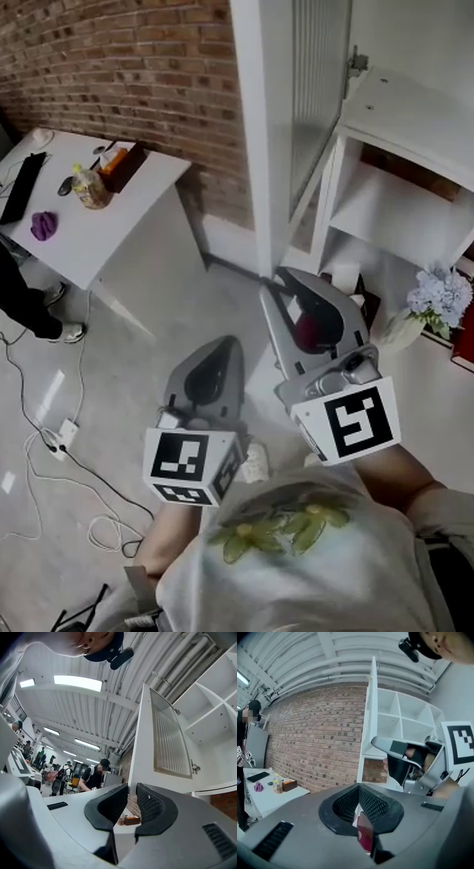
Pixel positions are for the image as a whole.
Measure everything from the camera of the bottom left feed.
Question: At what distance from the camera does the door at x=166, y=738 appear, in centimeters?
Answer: Estimated at 16.8 centimeters.

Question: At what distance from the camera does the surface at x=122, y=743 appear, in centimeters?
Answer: Estimated at 243.6 centimeters.

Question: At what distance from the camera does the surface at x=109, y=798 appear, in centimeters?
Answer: Estimated at 6.8 centimeters.

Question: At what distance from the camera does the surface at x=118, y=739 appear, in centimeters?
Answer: Estimated at 280.4 centimeters.

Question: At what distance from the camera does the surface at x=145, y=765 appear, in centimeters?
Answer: Estimated at 12.5 centimeters.

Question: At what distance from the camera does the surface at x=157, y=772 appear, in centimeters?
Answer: Estimated at 12.7 centimeters.

